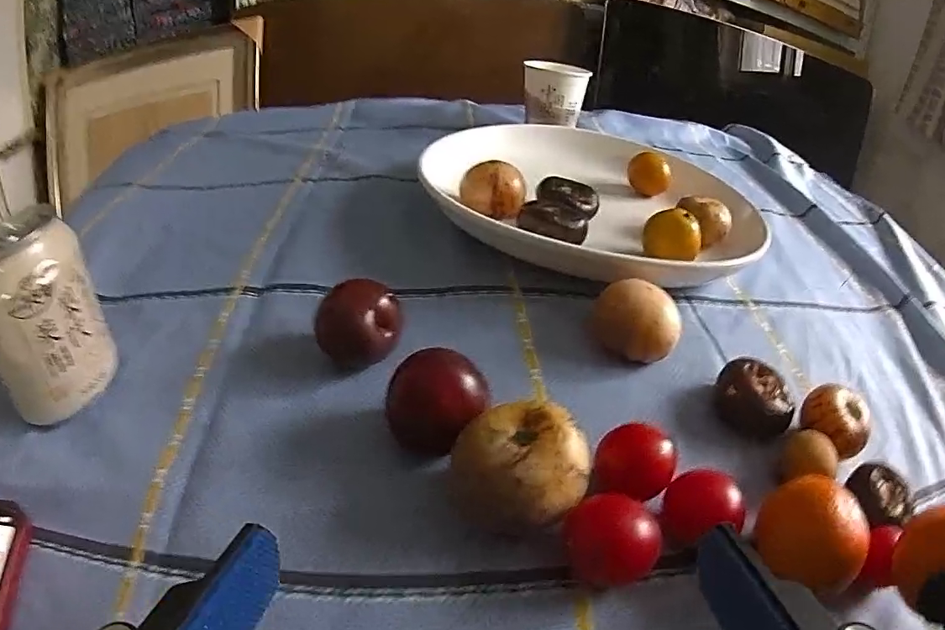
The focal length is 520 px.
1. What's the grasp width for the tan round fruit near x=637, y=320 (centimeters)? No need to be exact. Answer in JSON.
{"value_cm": 4}
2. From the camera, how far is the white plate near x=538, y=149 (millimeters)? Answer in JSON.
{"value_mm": 426}
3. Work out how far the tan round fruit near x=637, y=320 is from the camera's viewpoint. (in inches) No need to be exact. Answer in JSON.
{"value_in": 9}
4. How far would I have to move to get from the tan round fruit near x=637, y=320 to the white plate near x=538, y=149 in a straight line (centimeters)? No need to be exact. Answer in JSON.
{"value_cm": 26}
